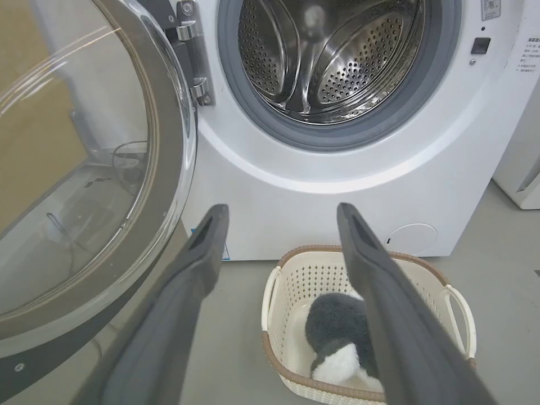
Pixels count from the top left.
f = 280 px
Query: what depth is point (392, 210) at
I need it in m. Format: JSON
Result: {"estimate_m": 0.539}
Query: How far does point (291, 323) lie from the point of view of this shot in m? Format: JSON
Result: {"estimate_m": 0.543}
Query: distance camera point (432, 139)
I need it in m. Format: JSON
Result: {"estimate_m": 0.452}
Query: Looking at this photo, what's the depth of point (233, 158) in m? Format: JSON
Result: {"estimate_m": 0.493}
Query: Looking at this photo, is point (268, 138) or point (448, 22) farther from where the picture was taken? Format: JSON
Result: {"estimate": "point (268, 138)"}
